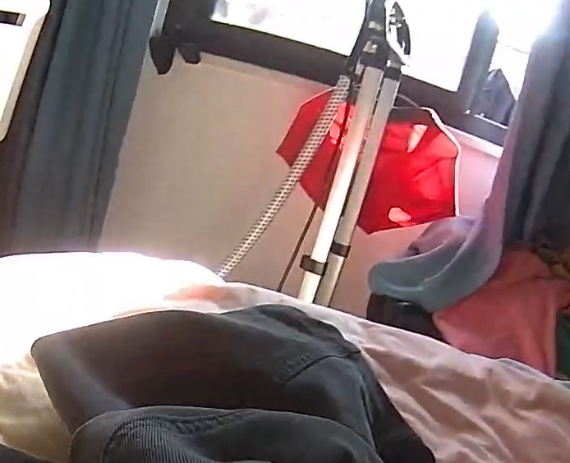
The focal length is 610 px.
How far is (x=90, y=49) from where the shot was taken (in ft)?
5.42

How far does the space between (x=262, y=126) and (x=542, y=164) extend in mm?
771

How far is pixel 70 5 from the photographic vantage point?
160.1cm

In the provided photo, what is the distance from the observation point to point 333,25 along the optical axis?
5.882 ft

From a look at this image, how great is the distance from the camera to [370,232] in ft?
4.75

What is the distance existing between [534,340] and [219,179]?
96.8 cm

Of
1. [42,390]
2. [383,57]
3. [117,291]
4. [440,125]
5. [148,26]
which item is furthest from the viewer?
[148,26]

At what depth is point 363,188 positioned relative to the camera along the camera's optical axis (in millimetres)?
1370

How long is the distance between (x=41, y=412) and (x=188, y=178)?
1433 millimetres

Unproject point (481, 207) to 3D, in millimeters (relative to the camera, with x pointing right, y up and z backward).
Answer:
(503, 75, -1518)

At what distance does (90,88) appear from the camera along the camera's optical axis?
5.470 ft

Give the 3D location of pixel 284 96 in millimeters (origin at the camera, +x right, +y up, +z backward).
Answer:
(5, 384, -1716)

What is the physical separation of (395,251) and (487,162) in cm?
36.9

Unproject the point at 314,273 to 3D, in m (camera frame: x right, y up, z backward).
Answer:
(0.060, -0.084, -1.228)

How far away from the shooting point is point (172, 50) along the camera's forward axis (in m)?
1.73

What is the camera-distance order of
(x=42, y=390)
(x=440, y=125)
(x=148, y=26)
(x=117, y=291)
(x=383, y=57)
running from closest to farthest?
(x=42, y=390)
(x=117, y=291)
(x=383, y=57)
(x=440, y=125)
(x=148, y=26)

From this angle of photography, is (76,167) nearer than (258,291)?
No

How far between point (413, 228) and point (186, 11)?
0.92 meters

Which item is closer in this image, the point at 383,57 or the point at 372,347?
the point at 372,347

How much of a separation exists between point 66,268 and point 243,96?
1.24 metres

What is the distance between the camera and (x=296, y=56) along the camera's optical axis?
1757 millimetres

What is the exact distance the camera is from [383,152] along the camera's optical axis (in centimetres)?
137.2
